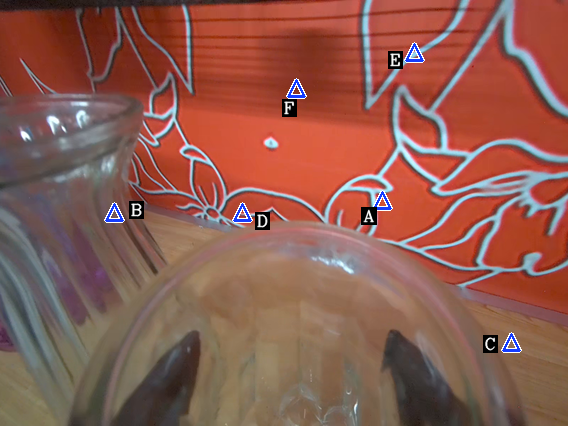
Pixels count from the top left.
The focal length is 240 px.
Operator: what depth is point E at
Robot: 219 millimeters
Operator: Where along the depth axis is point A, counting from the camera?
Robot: 305 millimeters
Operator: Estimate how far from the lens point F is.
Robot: 286 millimeters
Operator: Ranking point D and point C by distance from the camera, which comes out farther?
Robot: point D
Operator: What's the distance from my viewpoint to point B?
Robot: 121 millimeters
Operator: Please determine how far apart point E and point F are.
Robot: 128 millimeters
